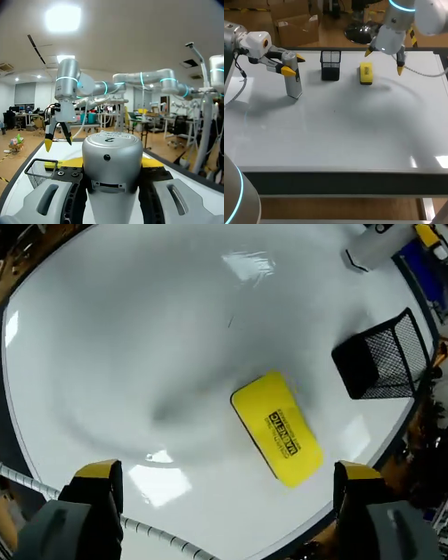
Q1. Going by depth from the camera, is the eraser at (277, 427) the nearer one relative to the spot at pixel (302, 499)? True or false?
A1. True.

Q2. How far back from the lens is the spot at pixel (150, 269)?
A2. 179 millimetres.

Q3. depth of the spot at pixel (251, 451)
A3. 181 millimetres.

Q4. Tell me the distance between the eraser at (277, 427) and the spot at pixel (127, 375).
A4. 153 millimetres.

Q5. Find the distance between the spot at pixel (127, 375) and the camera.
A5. 171 millimetres.

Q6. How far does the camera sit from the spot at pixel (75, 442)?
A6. 159 millimetres.

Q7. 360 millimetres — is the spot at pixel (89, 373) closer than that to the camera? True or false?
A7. True.

